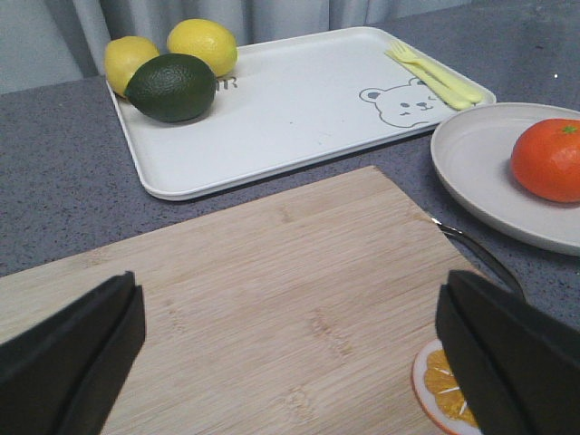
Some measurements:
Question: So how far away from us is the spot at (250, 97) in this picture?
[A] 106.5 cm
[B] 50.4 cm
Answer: B

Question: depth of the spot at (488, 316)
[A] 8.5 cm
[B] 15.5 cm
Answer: A

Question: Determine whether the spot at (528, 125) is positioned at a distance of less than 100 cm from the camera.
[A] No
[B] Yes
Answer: B

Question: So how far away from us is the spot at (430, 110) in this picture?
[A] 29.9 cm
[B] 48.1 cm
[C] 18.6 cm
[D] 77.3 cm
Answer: B

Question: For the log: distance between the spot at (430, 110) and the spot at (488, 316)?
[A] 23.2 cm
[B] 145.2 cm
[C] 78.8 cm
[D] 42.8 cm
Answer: D

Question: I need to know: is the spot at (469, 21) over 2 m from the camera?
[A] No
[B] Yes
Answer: A

